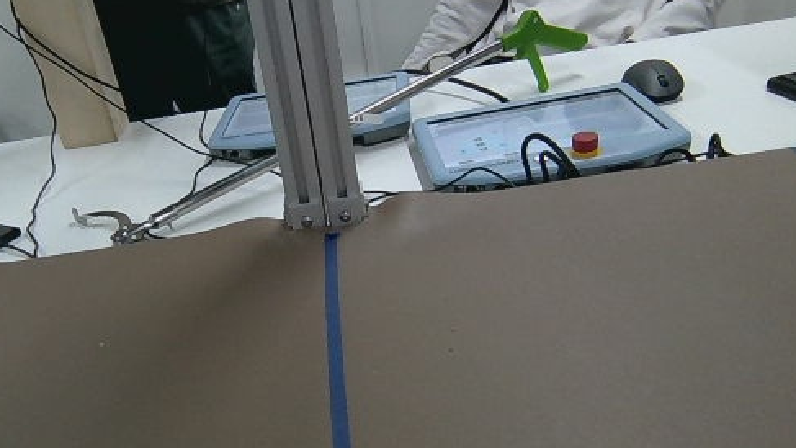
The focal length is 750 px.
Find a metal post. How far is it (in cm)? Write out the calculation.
Location: (296, 72)
Edge pixels: (259, 57), (337, 45)
Size in the image = sqrt((337 - 259)^2 + (57 - 45)^2) = 79 px
Physical size: about 5.9 cm
Depth = focal length * physical size / size in the image = 750 * 5.9 / 79 = 56.0 cm
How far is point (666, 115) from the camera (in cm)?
91.3
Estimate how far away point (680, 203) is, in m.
0.591
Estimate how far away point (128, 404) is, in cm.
48.3
